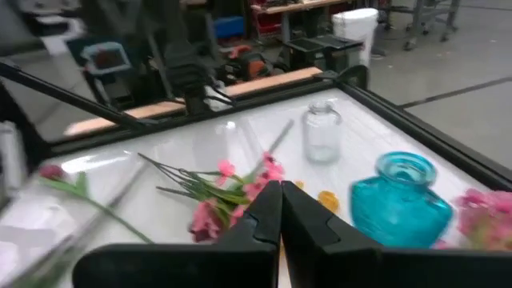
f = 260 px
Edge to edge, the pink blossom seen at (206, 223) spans 3.4 centimetres.
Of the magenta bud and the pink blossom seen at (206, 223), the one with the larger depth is the magenta bud.
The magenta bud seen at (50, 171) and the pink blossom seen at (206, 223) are 36.4 centimetres apart.
